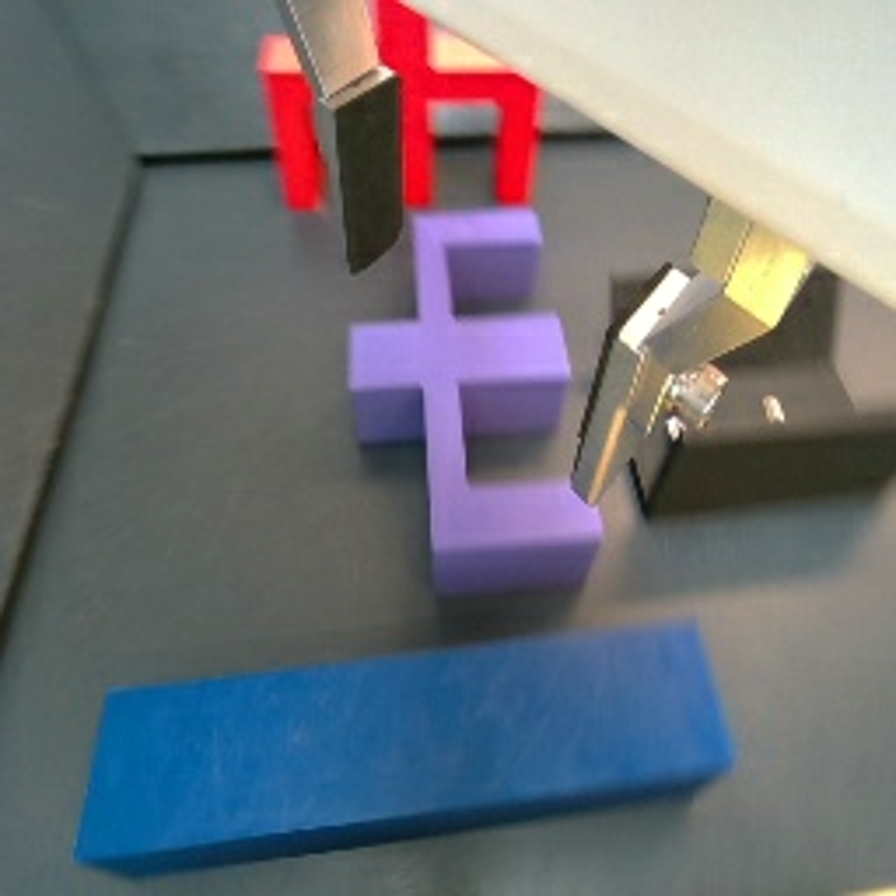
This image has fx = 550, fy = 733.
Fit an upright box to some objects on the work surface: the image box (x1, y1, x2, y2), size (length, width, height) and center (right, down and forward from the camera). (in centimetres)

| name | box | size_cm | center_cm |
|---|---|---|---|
| blue rectangular block | [74, 623, 732, 872] | [19.7, 3.8, 3.7] | [-1.1, 7.9, 18.6] |
| purple plastic block | [350, 210, 602, 595] | [15.5, 9.8, 3.0] | [0.5, -2.3, 26.6] |

